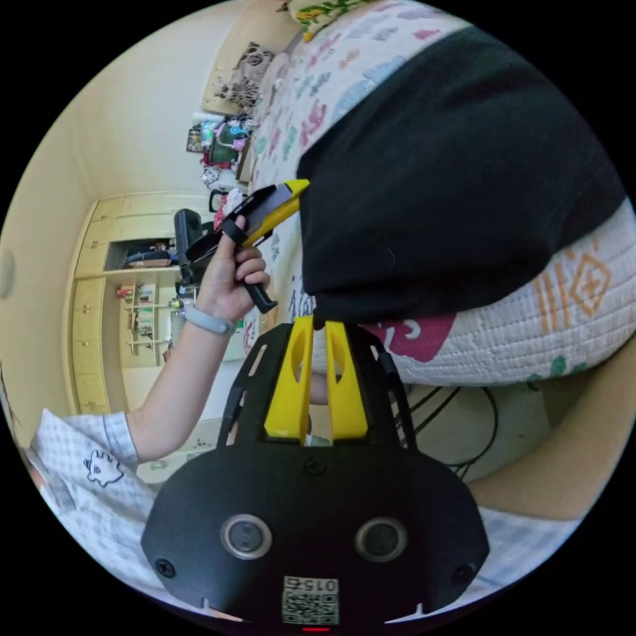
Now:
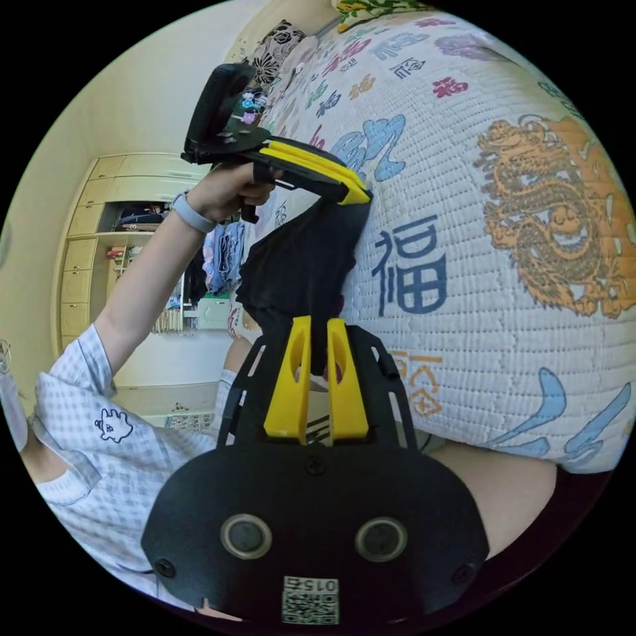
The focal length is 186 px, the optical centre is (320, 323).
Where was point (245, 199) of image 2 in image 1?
moved
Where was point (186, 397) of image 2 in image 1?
[208, 433]
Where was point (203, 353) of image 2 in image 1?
[222, 387]
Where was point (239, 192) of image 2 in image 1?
moved
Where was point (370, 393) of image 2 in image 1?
on the gripper
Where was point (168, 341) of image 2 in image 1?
hidden
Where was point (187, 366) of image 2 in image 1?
[207, 401]
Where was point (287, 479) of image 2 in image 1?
on the gripper
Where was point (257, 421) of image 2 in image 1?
on the gripper
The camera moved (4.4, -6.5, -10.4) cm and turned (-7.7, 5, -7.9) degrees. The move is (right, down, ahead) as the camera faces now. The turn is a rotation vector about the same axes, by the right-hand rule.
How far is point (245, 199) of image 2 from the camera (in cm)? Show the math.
Match in image 1: it moved, so can't triangulate
Depth by eye ~ 19.0 cm
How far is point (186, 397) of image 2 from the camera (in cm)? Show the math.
Match in image 1: (208, 433)
Lens distortion: too large to triangulate
Depth by eye ~ 200.8 cm
